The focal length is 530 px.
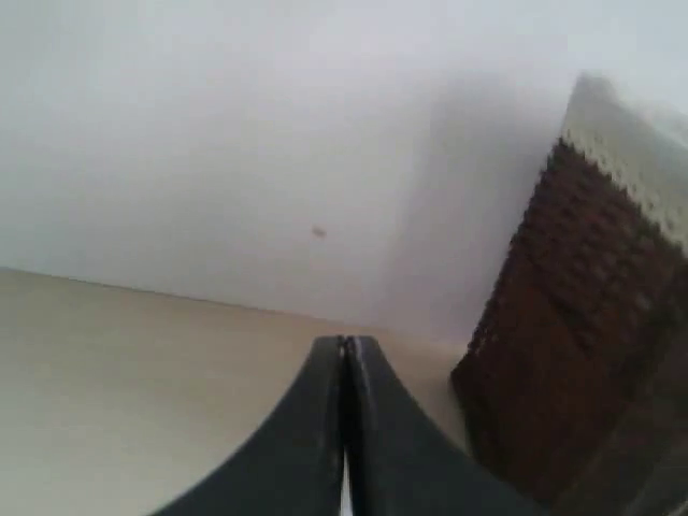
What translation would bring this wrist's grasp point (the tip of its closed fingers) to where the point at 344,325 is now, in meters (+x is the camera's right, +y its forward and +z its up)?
(0.002, 0.561, -0.085)

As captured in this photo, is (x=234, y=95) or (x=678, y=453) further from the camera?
(x=234, y=95)

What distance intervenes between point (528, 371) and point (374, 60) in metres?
0.330

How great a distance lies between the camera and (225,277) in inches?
24.71

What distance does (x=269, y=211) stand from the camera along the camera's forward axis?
58.7cm

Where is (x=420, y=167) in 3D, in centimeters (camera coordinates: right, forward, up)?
(8.6, 57.5, 7.3)

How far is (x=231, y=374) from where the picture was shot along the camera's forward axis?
0.557m

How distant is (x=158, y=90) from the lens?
51.2cm

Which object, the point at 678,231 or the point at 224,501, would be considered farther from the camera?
the point at 678,231

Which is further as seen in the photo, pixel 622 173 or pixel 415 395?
pixel 415 395

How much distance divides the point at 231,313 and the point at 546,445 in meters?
0.368

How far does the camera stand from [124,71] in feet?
1.642

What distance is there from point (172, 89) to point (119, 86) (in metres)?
0.048

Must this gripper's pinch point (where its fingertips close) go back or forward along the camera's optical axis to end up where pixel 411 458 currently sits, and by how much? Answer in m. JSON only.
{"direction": "back", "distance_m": 0.048}

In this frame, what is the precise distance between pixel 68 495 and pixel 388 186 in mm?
402

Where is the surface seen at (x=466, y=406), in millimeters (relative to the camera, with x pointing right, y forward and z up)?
(143, 615, -200)

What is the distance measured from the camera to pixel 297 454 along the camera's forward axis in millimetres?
72

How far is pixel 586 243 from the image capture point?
44.3 cm

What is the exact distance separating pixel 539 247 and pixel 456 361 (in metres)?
0.236

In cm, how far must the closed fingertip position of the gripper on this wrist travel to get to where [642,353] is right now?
33.2

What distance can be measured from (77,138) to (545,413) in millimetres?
509

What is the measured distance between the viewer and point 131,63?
498 millimetres

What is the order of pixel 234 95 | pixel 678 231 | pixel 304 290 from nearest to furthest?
pixel 678 231 → pixel 234 95 → pixel 304 290

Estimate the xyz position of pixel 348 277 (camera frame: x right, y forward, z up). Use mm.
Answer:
(8, 643, -53)

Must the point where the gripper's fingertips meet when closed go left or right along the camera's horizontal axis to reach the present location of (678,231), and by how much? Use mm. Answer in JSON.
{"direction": "right", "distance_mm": 218}

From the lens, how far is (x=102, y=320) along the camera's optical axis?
1.864ft

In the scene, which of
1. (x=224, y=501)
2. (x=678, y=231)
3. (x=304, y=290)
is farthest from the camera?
(x=304, y=290)
